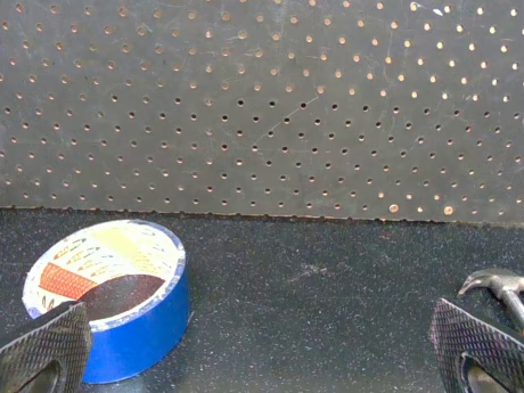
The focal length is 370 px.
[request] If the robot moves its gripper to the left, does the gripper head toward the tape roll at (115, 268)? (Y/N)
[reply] Y.
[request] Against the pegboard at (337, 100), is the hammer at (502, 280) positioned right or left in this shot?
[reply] right
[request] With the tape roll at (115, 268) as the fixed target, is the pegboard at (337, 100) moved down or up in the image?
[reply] down
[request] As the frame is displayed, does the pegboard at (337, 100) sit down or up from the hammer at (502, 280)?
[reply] up
